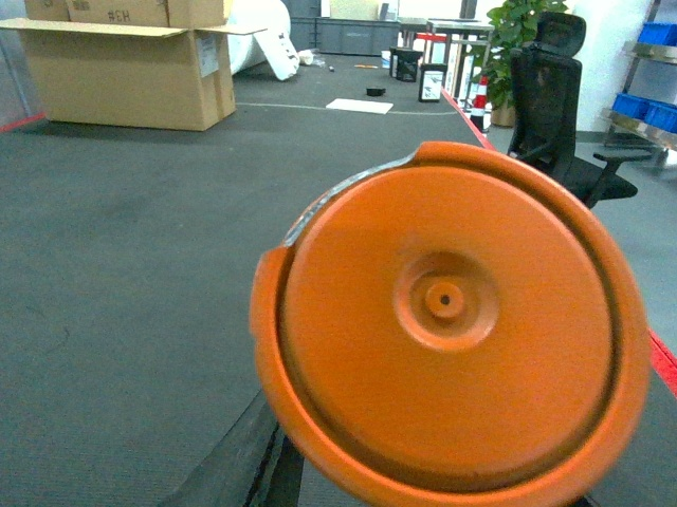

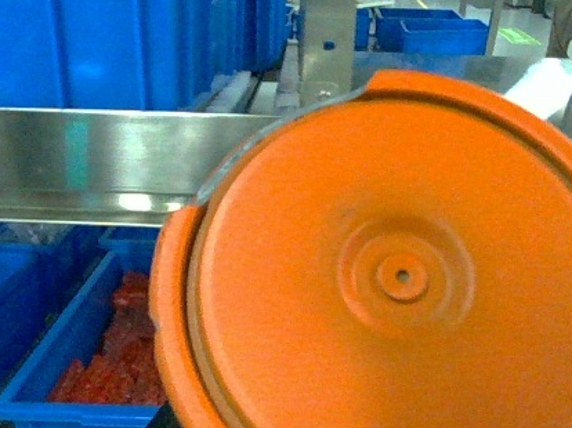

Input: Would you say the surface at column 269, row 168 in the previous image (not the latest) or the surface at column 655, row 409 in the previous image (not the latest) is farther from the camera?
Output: The surface at column 269, row 168 in the previous image (not the latest)
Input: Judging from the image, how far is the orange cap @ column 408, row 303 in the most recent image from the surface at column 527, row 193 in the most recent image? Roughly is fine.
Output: 2 cm
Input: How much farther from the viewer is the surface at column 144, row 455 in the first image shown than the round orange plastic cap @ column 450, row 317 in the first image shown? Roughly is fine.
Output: 29 cm
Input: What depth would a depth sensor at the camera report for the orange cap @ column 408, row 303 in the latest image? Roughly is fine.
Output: 7 cm
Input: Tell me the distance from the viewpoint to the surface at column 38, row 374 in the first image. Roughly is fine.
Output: 42 cm
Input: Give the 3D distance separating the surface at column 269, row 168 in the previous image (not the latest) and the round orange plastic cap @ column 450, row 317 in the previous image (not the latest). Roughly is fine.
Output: 92 cm
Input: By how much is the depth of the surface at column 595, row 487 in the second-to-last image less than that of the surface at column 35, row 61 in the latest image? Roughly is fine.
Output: 37 cm
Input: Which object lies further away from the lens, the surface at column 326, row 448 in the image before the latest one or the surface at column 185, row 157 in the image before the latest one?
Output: The surface at column 185, row 157 in the image before the latest one
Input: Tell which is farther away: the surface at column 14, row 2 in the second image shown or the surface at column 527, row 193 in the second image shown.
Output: The surface at column 14, row 2 in the second image shown
